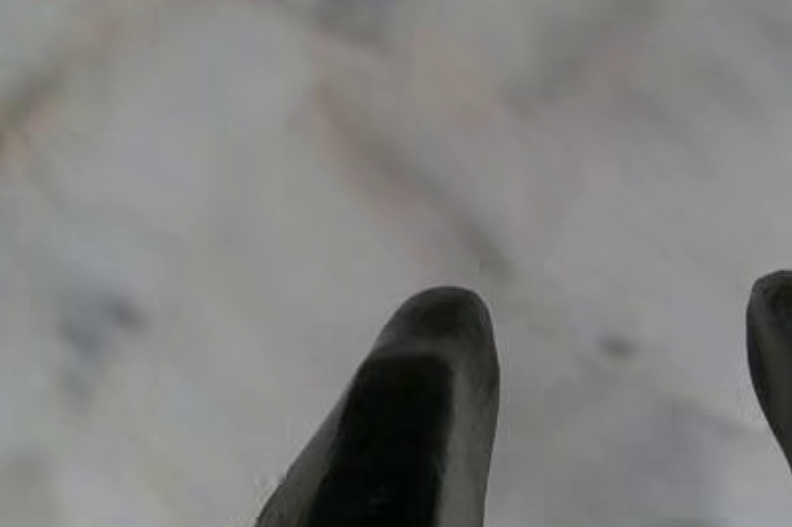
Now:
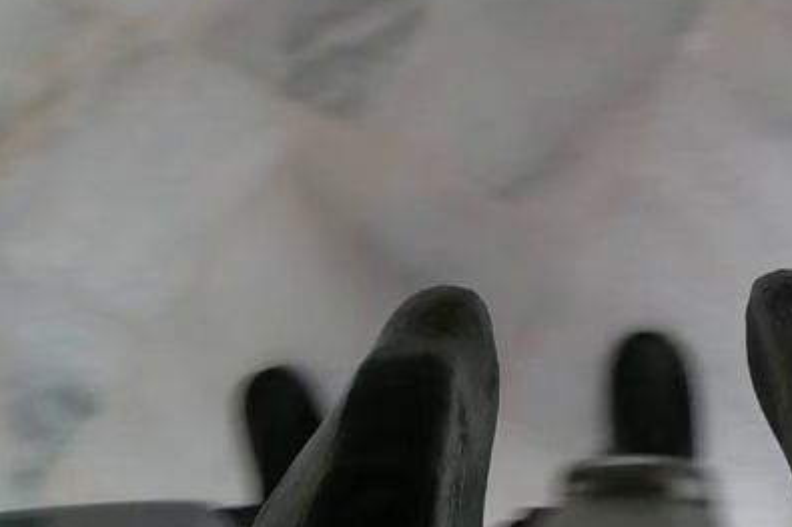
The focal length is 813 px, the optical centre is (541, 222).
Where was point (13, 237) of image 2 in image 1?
[68, 168]
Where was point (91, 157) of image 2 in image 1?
[139, 92]
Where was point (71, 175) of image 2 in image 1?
[121, 109]
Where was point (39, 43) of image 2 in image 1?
out of view
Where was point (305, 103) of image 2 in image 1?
[334, 31]
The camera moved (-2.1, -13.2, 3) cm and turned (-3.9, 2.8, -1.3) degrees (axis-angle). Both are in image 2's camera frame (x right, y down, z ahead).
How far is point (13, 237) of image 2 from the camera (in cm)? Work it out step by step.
Match in image 1: (68, 168)
Lens distortion: small
Without the rotation = (68, 168) rotated by (3.9, -2.8, 1.3) degrees = (11, 98)
Parallax in y = 98 − 237 = -139 px
Pixels from centre = 98 − 222 = -124 px
Depth = (focal length × move down − pixels from centre × move ahead) / parallax = (813 × (-13.2) − (-124) × 3) / (-139) = (-10731.6 − (-372)) / (-139) = -10359.6 / (-139) = 74.5 cm
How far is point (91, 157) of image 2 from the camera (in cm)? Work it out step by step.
Match in image 1: (139, 92)
Lens distortion: small
Without the rotation = (139, 92) rotated by (3.9, -2.8, 1.3) degrees = (86, 20)
Parallax in y = 20 − 157 = -137 px
Pixels from centre = 20 − 222 = -202 px
Depth = (focal length × move down − pixels from centre × move ahead) / parallax = (813 × (-13.2) − (-202) × 3) / (-137) = (-10731.6 − (-606)) / (-137) = -10125.6 / (-137) = 73.9 cm
